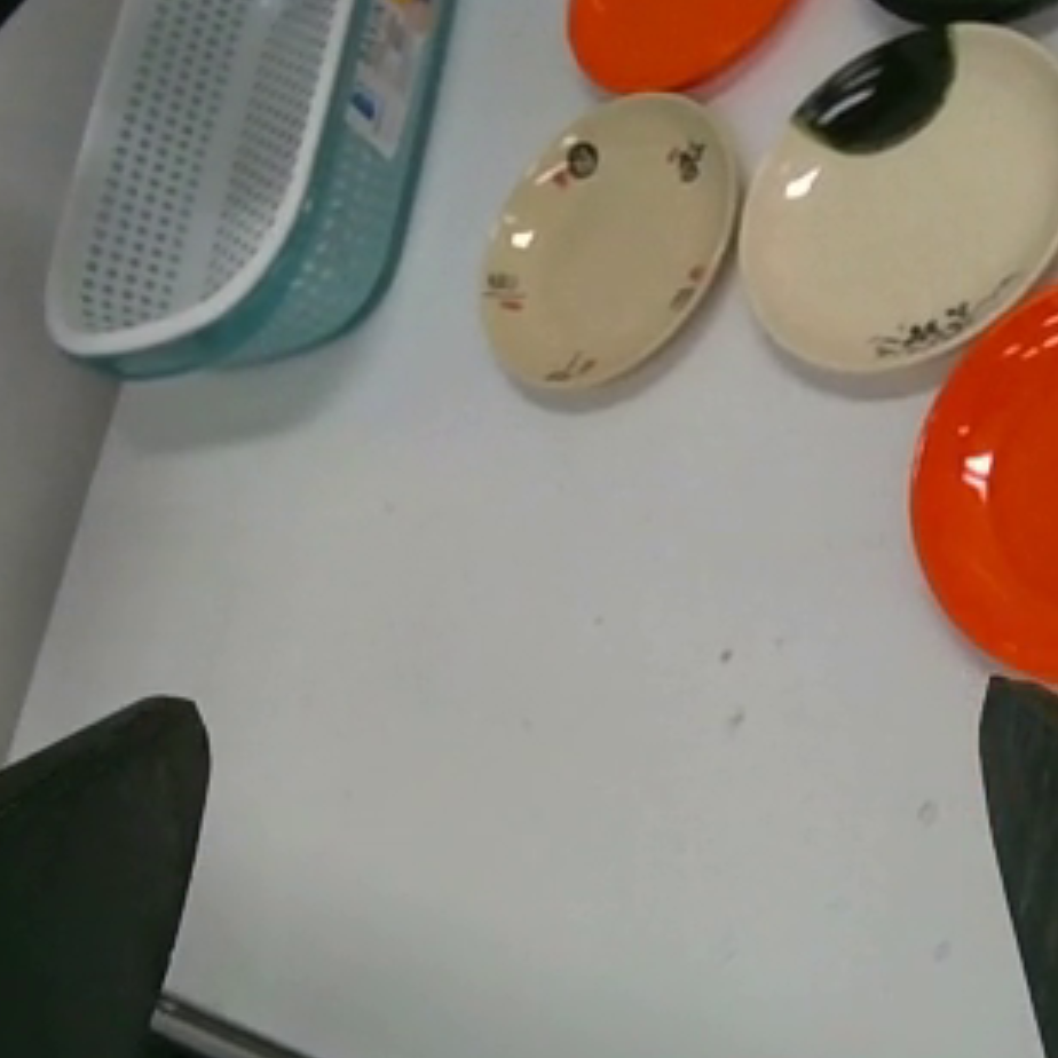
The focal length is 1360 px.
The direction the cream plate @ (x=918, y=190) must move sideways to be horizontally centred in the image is left.
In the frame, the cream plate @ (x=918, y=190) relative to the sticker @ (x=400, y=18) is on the right.
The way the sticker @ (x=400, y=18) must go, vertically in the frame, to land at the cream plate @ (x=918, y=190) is down.
